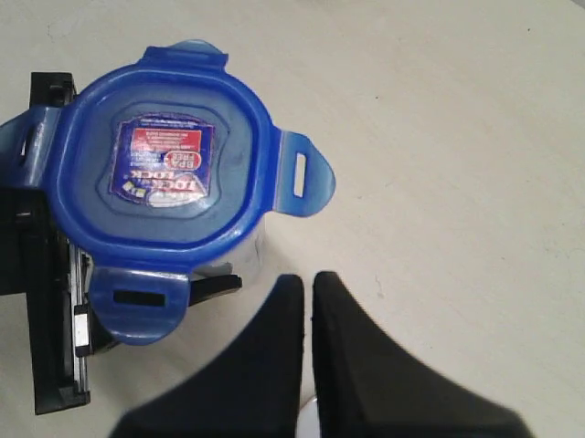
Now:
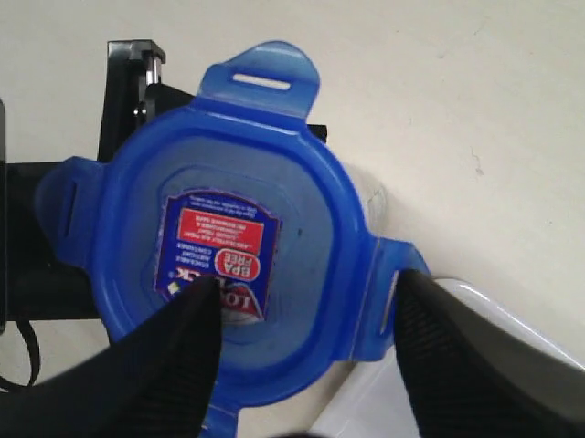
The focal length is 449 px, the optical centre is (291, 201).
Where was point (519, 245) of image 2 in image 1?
hidden
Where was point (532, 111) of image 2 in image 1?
[422, 254]
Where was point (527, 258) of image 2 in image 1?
hidden
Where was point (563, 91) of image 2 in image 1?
[445, 244]
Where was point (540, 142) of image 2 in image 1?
[427, 280]
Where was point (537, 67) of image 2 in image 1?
[428, 221]
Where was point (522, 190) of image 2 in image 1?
[411, 316]
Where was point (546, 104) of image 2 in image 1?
[432, 251]
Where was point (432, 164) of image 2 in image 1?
hidden
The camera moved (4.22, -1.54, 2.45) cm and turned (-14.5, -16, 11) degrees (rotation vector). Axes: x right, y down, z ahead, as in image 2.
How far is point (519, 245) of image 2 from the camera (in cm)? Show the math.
Match in image 1: hidden, so can't triangulate
Depth ≈ 26.2 cm
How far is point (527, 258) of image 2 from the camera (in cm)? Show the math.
Match in image 1: hidden, so can't triangulate
Depth ≈ 26.0 cm
